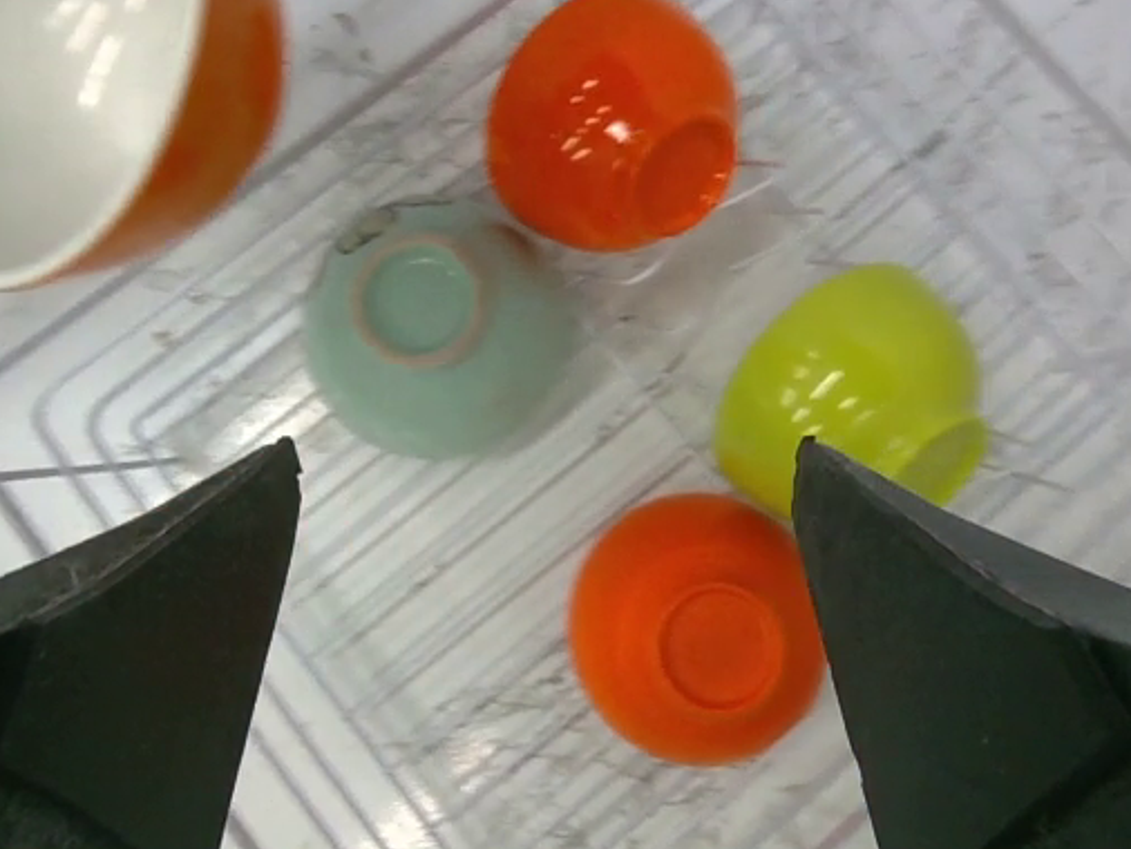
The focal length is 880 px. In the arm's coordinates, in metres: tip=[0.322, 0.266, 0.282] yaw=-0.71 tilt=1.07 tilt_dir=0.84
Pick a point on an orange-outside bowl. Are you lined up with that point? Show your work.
Orange-outside bowl: at (696, 642)
Going straight down, the gripper lands at: (531, 511)
Offset right in the image ≈ 0.060 m
Offset up in the image ≈ -0.050 m
Image right, in the arm's axes = (cos(yaw), sin(yaw)) = (cos(-0.71), sin(-0.71)) = (0.758, -0.652)
Image up, in the arm's axes = (-sin(yaw), cos(yaw)) = (0.652, 0.758)
Move = offset right × image right + offset up × image up = 0.060 × (0.758, -0.652) + (-0.050) × (0.652, 0.758) = (0.013, -0.077) m
New position = tip + move = (0.322, 0.266) + (0.013, -0.077) = (0.335, 0.189) m
Distance to move = √(0.013² + (-0.077)²) = 0.078 m
Lined up (within 0.02 m)? 0.078 ≥ 0.02, so no
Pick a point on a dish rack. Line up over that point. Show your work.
Dish rack: at (432, 747)
Going straight down, the gripper lands at: (531, 511)
Offset right in the image ≈ -0.045 m
Offset up in the image ≈ -0.104 m
Image right, in the arm's axes = (cos(yaw), sin(yaw)) = (cos(-0.71), sin(-0.71)) = (0.758, -0.652)
Image up, in the arm's axes = (-sin(yaw), cos(yaw)) = (0.652, 0.758)
Move = offset right × image right + offset up × image up = -0.045 × (0.758, -0.652) + (-0.104) × (0.652, 0.758) = (-0.102, -0.049) m
New position = tip + move = (0.322, 0.266) + (-0.102, -0.049) = (0.220, 0.217) m
Distance to move = √((-0.102)² + (-0.049)²) = 0.113 m
Lined up to begin with (within 0.02 m)? 0.113 ≥ 0.02, so no
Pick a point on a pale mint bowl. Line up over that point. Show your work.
Pale mint bowl: at (441, 329)
Going straight down, the gripper lands at: (531, 511)
Offset right in the image ≈ -0.035 m
Offset up in the image ≈ 0.067 m
Image right, in the arm's axes = (cos(yaw), sin(yaw)) = (cos(-0.71), sin(-0.71)) = (0.758, -0.652)
Image up, in the arm's axes = (-sin(yaw), cos(yaw)) = (0.652, 0.758)
Move = offset right × image right + offset up × image up = -0.035 × (0.758, -0.652) + 0.067 × (0.652, 0.758) = (0.017, 0.074) m
New position = tip + move = (0.322, 0.266) + (0.017, 0.074) = (0.339, 0.340) m
Distance to move = √(0.017² + 0.074²) = 0.076 m
Lined up to begin with (within 0.02 m)? 0.076 ≥ 0.02, so no
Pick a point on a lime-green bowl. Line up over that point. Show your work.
Lime-green bowl: at (868, 369)
Going straight down, the gripper lands at: (531, 511)
Offset right in the image ≈ 0.116 m
Offset up in the image ≈ 0.044 m
Image right, in the arm's axes = (cos(yaw), sin(yaw)) = (cos(-0.71), sin(-0.71)) = (0.758, -0.652)
Image up, in the arm's axes = (-sin(yaw), cos(yaw)) = (0.652, 0.758)
Move = offset right × image right + offset up × image up = 0.116 × (0.758, -0.652) + 0.044 × (0.652, 0.758) = (0.117, -0.042) m
New position = tip + move = (0.322, 0.266) + (0.117, -0.042) = (0.439, 0.224) m
Distance to move = √(0.117² + (-0.042)²) = 0.124 m
Lined up to begin with (within 0.02 m)? 0.124 ≥ 0.02, so no
